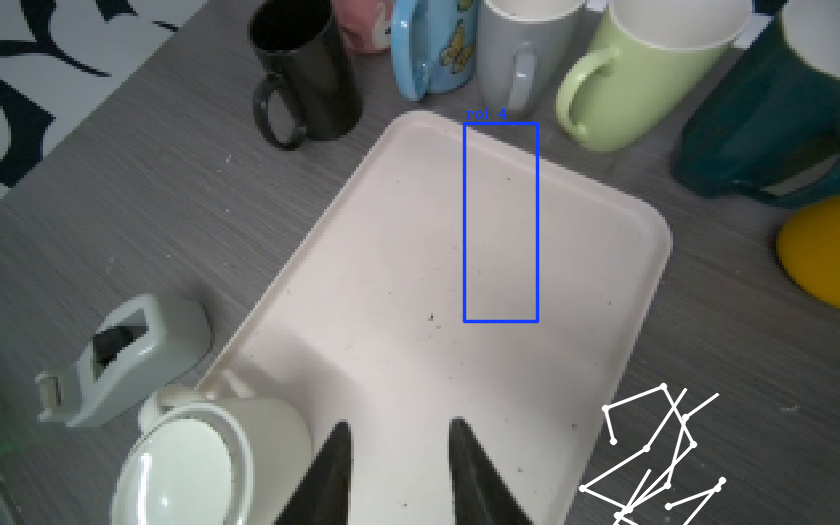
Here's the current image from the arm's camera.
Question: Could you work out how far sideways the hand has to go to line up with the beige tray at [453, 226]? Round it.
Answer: 4 cm right

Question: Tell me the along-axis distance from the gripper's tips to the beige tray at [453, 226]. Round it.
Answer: 20 cm

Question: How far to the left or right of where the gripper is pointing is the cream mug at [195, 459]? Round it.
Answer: 11 cm left

